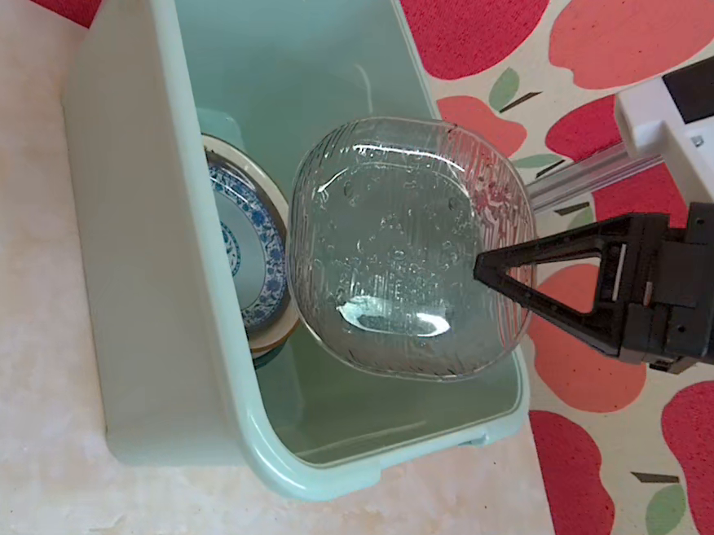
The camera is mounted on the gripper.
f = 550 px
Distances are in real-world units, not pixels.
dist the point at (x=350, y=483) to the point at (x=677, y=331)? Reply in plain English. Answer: The distance from the point at (x=350, y=483) to the point at (x=677, y=331) is 0.155 m.
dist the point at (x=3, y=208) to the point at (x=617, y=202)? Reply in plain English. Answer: The distance from the point at (x=3, y=208) to the point at (x=617, y=202) is 0.788 m.
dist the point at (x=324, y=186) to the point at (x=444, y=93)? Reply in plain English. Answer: The distance from the point at (x=324, y=186) to the point at (x=444, y=93) is 0.401 m.
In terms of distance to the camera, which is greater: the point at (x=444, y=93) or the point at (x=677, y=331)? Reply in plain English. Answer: Of the point at (x=444, y=93) and the point at (x=677, y=331), the more distant from the viewpoint is the point at (x=444, y=93).
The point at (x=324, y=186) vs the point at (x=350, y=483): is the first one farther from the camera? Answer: yes
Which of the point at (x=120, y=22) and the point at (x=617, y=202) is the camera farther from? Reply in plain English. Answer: Seen from the camera, of the point at (x=120, y=22) and the point at (x=617, y=202) the further one is the point at (x=617, y=202).
